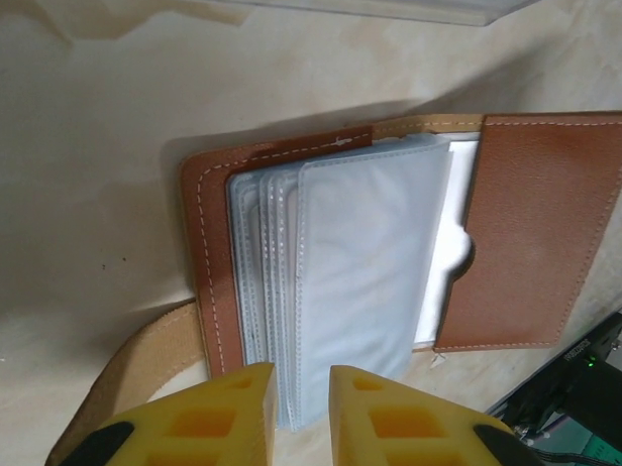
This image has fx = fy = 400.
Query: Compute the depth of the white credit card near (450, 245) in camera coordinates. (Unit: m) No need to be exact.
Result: About 0.15 meters from the camera.
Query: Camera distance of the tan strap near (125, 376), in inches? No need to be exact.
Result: Its depth is about 4 inches.
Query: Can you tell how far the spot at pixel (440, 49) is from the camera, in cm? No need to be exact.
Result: That's 12 centimeters.
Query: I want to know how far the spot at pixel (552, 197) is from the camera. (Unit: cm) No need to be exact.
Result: Its depth is about 15 centimeters.
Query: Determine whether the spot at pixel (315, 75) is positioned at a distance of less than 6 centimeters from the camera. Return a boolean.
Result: false
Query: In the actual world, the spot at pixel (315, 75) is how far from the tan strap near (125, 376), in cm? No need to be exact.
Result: About 9 centimeters, straight-line.
